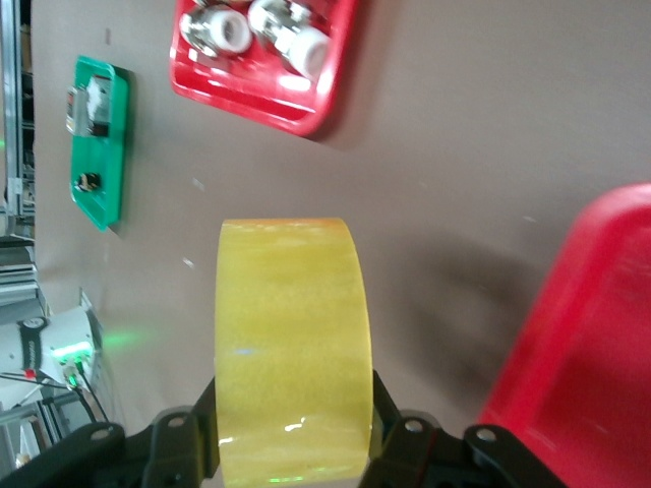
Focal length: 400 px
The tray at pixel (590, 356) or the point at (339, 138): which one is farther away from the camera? I think the point at (339, 138).
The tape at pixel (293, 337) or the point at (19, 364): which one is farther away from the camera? I think the point at (19, 364).
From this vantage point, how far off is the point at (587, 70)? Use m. 0.237 metres, roughly.
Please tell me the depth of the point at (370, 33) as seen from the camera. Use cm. 34.4 centimetres or so.
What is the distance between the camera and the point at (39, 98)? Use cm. The depth is 124.6 centimetres.
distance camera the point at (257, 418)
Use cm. Depth: 12.2 centimetres.
